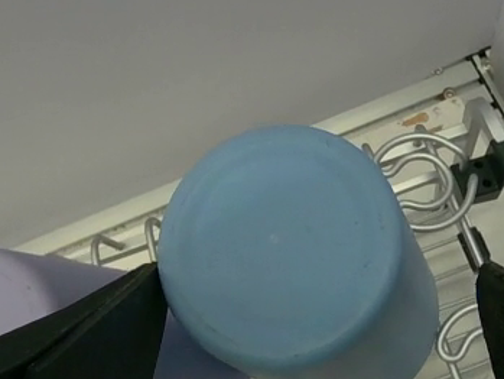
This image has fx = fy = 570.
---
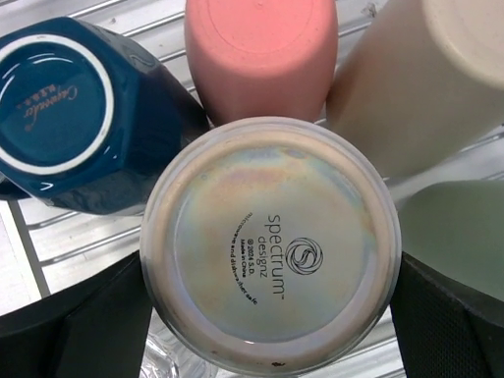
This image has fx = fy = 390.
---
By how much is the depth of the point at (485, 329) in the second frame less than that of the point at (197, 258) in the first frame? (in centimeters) 6 cm
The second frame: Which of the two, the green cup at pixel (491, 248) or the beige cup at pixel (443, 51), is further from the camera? the green cup
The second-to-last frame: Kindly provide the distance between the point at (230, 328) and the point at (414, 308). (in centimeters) ~6 cm
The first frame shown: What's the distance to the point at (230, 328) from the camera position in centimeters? ~13 cm
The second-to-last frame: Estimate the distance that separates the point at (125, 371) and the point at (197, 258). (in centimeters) ~3 cm
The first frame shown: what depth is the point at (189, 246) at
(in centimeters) ~14 cm
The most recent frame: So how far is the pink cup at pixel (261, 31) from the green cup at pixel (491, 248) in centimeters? ~12 cm
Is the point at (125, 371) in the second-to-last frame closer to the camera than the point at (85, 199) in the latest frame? yes
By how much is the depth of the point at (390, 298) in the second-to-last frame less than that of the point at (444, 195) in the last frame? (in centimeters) 7 cm
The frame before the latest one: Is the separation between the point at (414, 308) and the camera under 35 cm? yes
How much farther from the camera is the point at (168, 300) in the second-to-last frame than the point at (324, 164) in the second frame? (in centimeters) 2 cm
